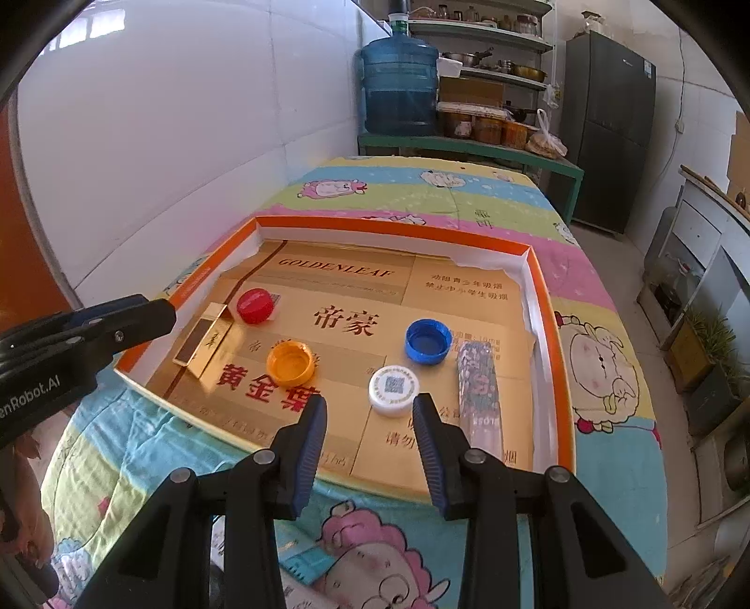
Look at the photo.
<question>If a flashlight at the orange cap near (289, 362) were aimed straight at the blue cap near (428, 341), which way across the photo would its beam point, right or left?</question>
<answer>Right.</answer>
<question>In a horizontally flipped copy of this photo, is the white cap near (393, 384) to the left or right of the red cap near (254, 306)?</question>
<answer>Left.</answer>
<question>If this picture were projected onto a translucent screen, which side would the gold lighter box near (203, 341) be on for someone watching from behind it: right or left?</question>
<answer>Right.</answer>
